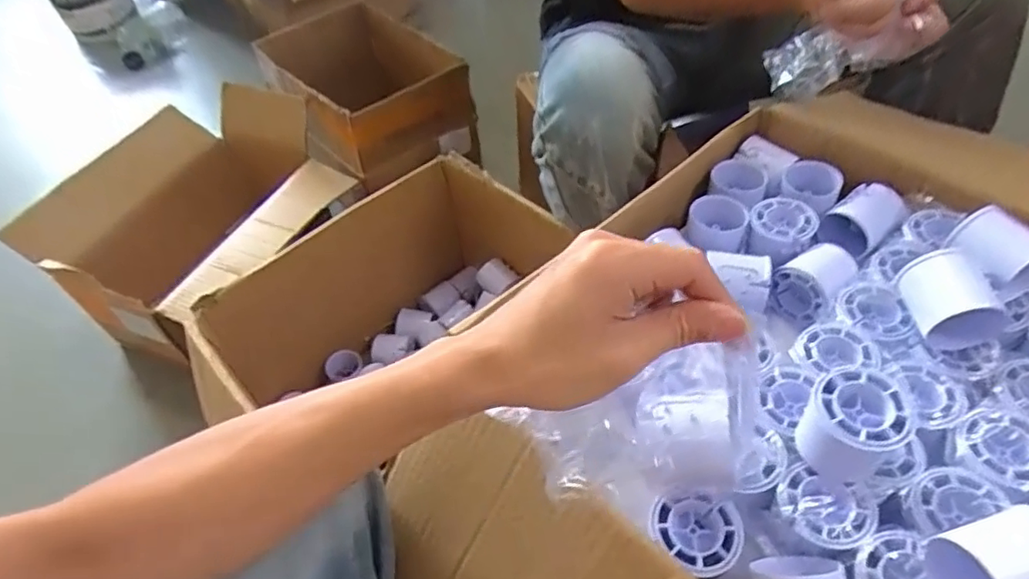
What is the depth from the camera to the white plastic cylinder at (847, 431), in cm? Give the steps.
Edges: (795, 428), (915, 428)
True size across the view ≈ 7.5 cm
Size in pixels = 915 - 795 = 120 px
Focal length ≈ 600 px
Depth = focal length × true size / size in pixels = 600 × 7.5 / 120 = 37.5 cm
